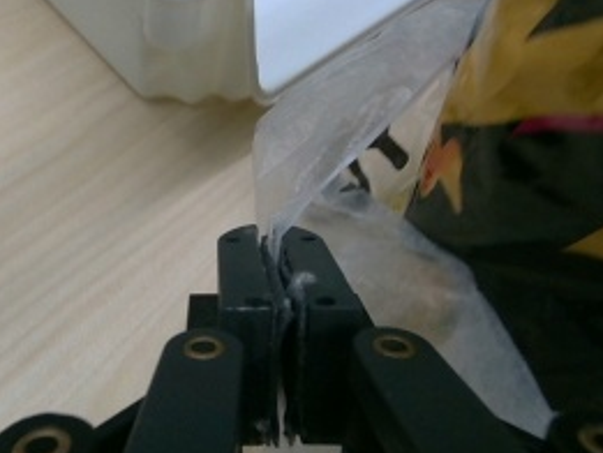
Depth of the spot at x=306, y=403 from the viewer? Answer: 82 mm
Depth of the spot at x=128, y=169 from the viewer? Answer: 210 mm
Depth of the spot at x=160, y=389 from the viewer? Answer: 62 mm
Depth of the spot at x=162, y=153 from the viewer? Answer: 218 mm
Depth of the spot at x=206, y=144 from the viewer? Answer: 226 mm
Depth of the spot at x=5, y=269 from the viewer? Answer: 178 mm
